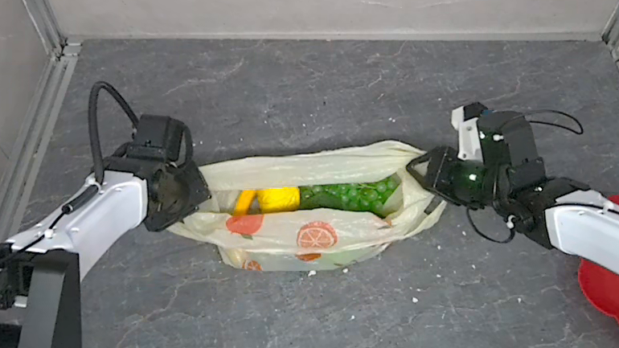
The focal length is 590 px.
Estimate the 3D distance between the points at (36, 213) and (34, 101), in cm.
30.5
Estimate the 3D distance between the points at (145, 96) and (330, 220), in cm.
50.2
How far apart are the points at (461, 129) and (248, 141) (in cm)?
40.2
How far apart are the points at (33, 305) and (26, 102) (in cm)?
82.4
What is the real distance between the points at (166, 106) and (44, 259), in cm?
67.4
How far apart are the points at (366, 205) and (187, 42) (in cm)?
52.7
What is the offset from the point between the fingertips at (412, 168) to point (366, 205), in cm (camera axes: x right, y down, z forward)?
-6.8, 6.7, 4.8
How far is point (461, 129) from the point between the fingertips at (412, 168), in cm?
10.7
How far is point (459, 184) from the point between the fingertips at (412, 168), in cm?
12.1
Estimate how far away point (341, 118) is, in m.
1.104
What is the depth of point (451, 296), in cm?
89.0
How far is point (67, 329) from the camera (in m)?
0.473
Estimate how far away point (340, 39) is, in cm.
123.6
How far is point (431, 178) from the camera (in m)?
0.806
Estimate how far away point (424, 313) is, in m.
0.873
